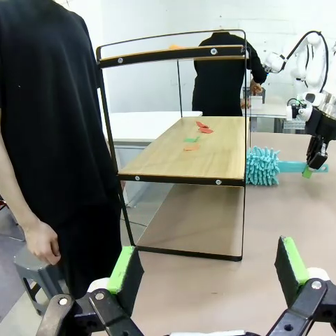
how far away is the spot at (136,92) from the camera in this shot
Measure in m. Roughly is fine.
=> 2.45 m or so.
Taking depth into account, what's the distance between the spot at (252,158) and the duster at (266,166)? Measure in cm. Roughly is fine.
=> Roughly 4 cm in a straight line.
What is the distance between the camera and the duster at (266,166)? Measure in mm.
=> Maybe 598 mm.
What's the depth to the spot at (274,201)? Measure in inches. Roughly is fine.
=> Approximately 22 in.
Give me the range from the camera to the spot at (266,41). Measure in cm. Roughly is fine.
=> It's roughly 294 cm from the lens.
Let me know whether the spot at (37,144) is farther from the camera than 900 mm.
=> no
